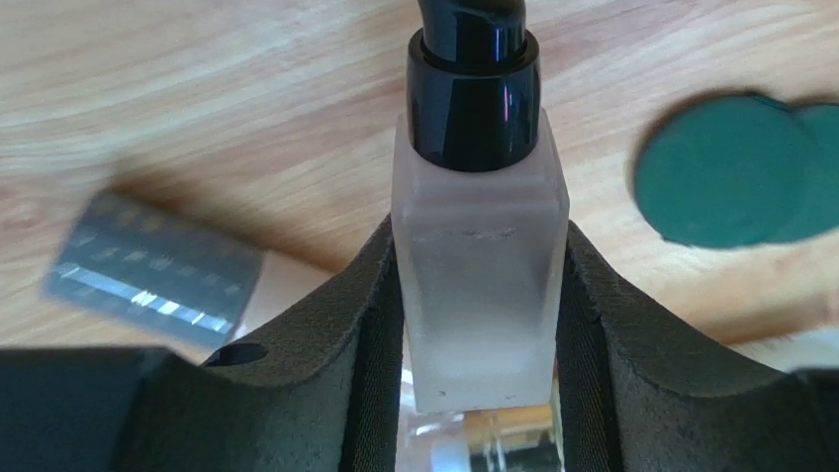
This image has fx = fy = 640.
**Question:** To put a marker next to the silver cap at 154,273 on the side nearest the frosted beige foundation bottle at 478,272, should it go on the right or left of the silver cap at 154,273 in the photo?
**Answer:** right

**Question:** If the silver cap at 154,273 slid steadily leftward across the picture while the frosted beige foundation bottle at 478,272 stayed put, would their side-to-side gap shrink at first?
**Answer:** no

